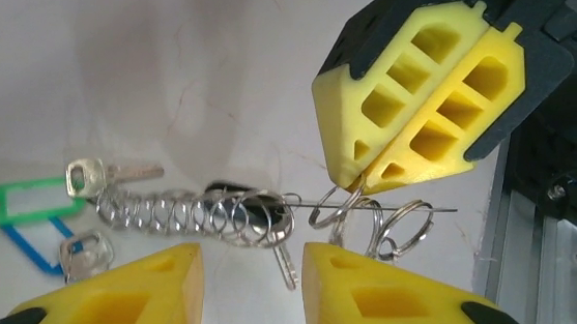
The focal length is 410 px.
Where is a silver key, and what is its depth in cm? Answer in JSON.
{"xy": [87, 175], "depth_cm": 22.6}
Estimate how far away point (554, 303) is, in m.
0.274
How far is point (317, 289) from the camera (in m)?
0.075
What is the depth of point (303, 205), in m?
0.251
